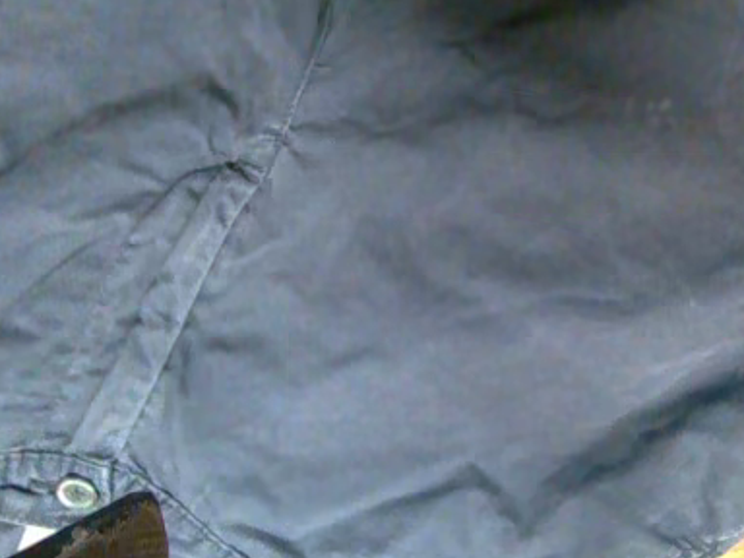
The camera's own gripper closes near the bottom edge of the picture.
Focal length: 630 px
How far is the small button at (x=76, y=491) from me, looking through this camera in centimetres? 26.3
I need to line up with the small button at (x=76, y=491). How far sideways in centimetres? Positive means right. -16.6
